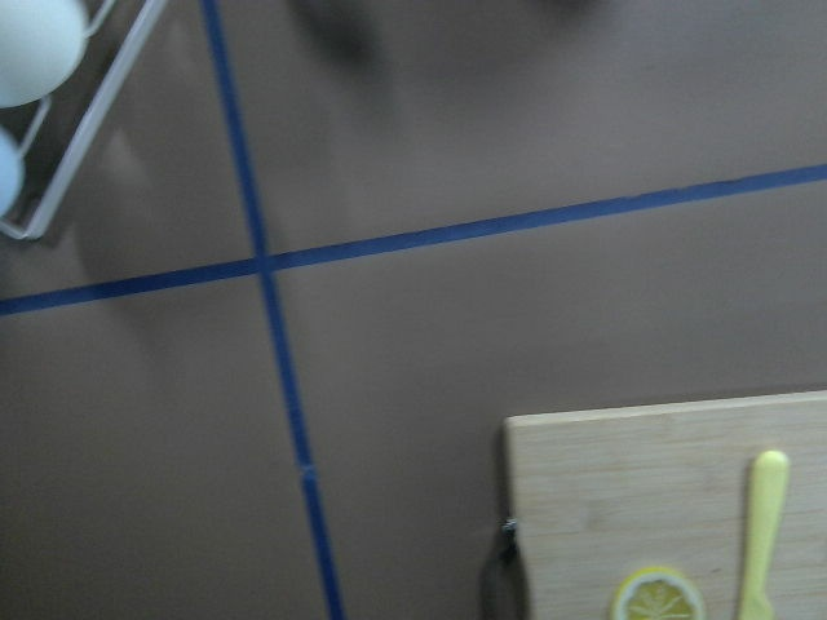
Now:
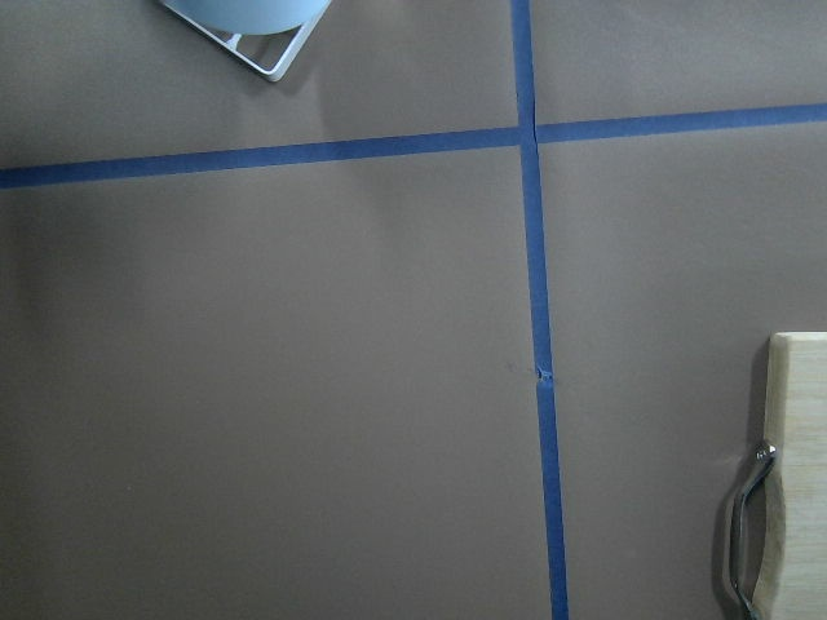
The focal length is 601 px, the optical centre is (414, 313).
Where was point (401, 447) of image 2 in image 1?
[185, 542]
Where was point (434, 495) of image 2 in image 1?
[220, 581]
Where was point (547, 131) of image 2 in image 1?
[280, 259]
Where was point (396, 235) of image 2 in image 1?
[158, 360]
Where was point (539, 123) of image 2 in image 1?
[272, 253]
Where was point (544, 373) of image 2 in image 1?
[306, 468]
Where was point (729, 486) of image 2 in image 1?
[485, 554]
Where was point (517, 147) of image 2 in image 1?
[257, 275]
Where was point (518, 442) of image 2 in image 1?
[289, 530]
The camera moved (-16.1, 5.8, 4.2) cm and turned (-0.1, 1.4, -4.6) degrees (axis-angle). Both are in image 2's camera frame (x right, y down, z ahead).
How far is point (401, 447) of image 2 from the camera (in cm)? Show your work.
Match in image 1: (185, 542)
Lens distortion: small
With the camera's turn undone = (185, 542) rotated by (0.1, -1.4, 4.6) degrees = (150, 523)
Shift in x = 150 - 401 = -251 px
Pixels from centre = 150 - 414 = -264 px
Depth = (focal length * move right - pixels from centre * move ahead) / shift = (601 * (-16.1) - (-264) * 4.2) / (-251) = (-9676.1 - (-1108.8)) / (-251) = -8567.3 / (-251) = 34.1 cm
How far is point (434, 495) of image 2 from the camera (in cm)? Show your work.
Match in image 1: (220, 581)
Lens distortion: small
With the camera's turn undone = (220, 581) rotated by (0.1, -1.4, 4.6) degrees = (183, 565)
Shift in x = 183 - 434 = -251 px
Pixels from centre = 183 - 414 = -231 px
Depth = (focal length * move right - pixels from centre * move ahead) / shift = (601 * (-16.1) - (-231) * 4.2) / (-251) = (-9676.1 - (-970.2)) / (-251) = -8705.9 / (-251) = 34.7 cm
